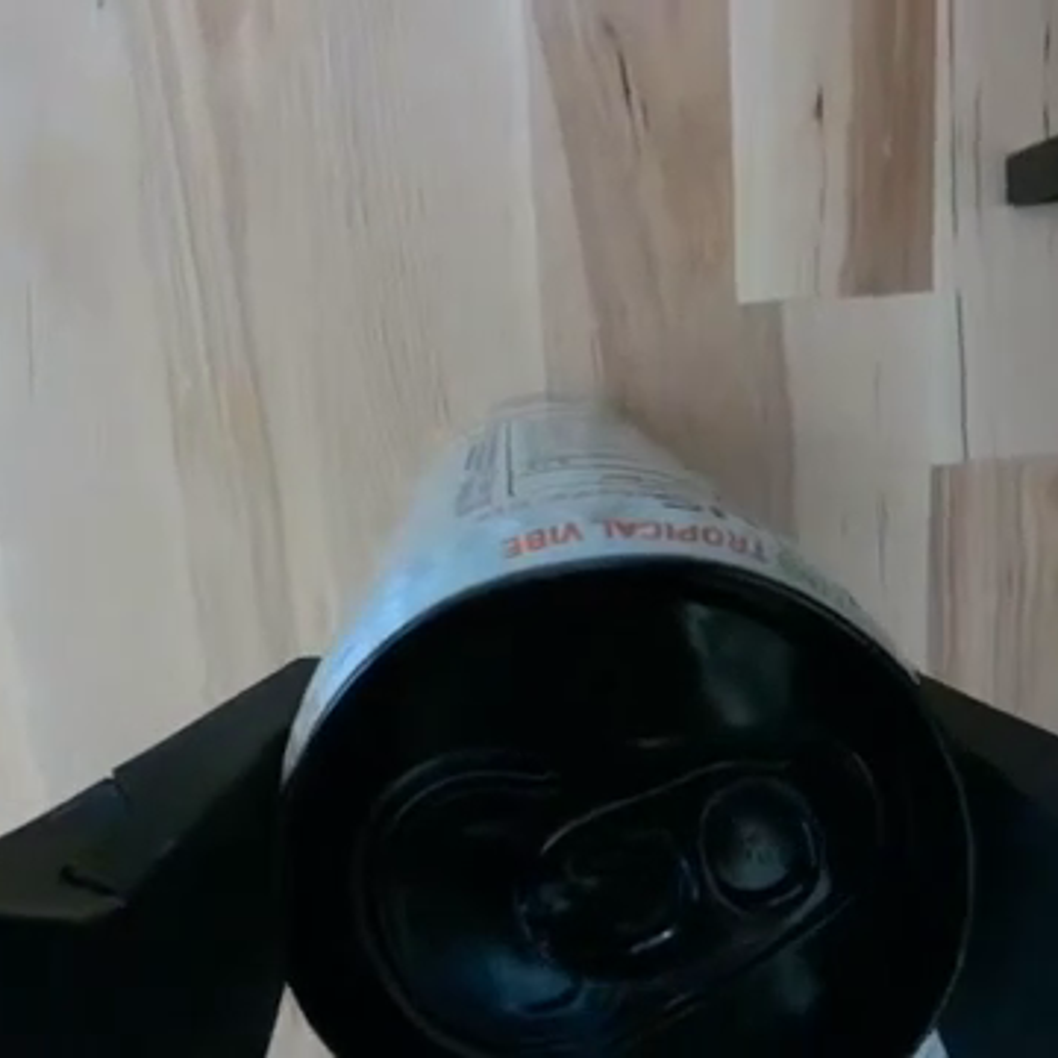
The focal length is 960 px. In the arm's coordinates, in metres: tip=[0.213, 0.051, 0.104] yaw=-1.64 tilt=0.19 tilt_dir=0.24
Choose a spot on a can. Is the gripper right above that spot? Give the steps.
Can: at (630, 847)
Spot straight below the gripper: (590, 702)
Error right in the image ~ 0.002 m
Error up in the image ~ 0.001 m
Image right, in the arm's axes = (cos(yaw), sin(yaw)) = (cos(-1.64), sin(-1.64)) = (-0.069, -0.998)
Image up, in the arm's axes = (-sin(yaw), cos(yaw)) = (0.998, -0.069)
Move = error right * image right + error up * image up = 0.002 * (-0.069, -0.998) + 0.001 * (0.998, -0.069) = (0.001, -0.002) m
New position = tip + move = (0.213, 0.051) + (0.001, -0.002) = (0.214, 0.049) m
Length of the move = sqrt(0.001**2 + (-0.002)**2) = 0.002 m
Lined up (within 0.02 m)? 0.002 < 0.02, so yes
